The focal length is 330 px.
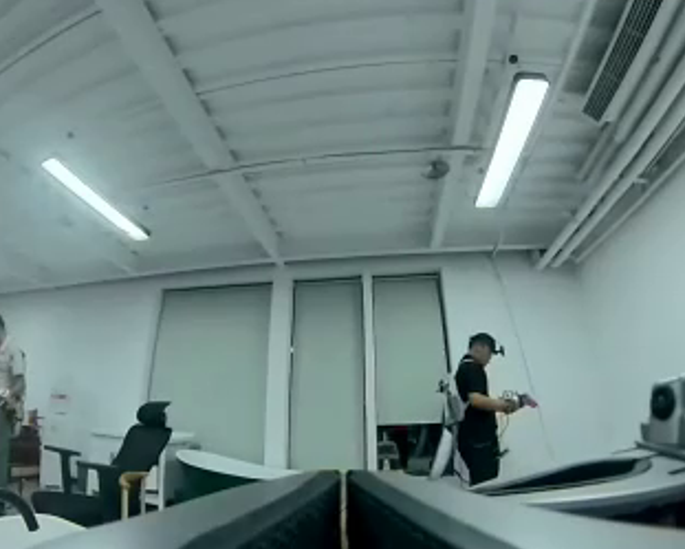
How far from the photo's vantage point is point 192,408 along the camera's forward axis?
3302 mm

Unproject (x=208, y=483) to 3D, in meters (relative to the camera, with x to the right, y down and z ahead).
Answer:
(-1.140, 1.762, 2.374)

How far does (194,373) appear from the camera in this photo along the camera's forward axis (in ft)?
11.387

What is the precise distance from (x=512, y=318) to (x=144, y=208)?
392.7 cm

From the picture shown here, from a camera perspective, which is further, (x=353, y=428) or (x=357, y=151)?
(x=353, y=428)

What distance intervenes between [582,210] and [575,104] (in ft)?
3.079

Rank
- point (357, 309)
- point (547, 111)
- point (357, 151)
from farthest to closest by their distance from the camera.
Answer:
point (357, 309) → point (357, 151) → point (547, 111)

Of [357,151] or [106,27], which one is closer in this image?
[106,27]

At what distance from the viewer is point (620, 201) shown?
2480 mm

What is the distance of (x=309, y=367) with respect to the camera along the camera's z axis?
11.214 feet

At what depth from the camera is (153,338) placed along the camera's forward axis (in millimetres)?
3659

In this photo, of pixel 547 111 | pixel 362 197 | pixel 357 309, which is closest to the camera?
pixel 547 111

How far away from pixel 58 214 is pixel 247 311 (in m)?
2.340

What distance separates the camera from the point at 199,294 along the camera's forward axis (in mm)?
3887

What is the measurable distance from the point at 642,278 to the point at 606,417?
1.422 metres

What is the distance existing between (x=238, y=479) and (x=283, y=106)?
2.854m

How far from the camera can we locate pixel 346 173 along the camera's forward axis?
2.706m

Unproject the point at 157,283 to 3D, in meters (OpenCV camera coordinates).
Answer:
(-2.384, 0.087, 3.953)

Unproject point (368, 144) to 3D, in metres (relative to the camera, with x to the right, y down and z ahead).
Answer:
(0.200, -0.983, 2.438)

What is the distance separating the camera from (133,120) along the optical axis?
2066mm

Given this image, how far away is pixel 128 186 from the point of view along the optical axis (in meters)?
2.697

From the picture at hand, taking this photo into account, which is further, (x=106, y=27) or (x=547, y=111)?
(x=547, y=111)

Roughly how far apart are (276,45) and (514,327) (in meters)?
3.233
